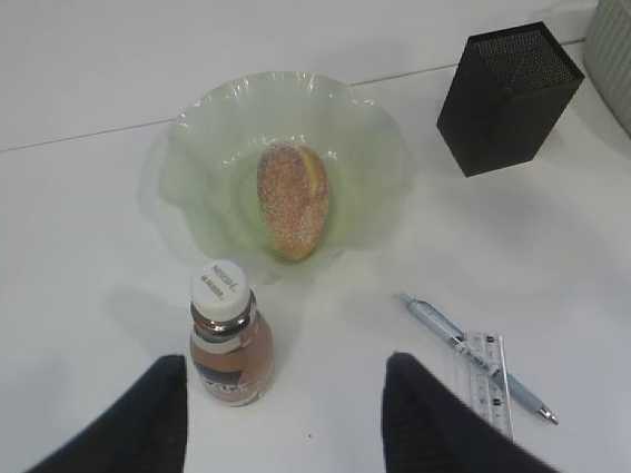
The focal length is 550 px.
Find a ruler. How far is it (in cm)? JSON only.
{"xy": [489, 400], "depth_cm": 42.2}
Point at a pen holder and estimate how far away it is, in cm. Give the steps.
Position in the image: (515, 80)
Edge pixels: (458, 70), (550, 128)
Size in pixels = √((550 - 458)² + (128 - 70)²) = 109 px
Real size ≈ 9.6 cm
Distance = focal length × real size / size in pixels = 550 × 9.6 / 109 = 48.4 cm
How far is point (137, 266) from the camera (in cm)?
48.7
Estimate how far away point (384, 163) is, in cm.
49.5
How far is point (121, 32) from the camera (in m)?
0.638
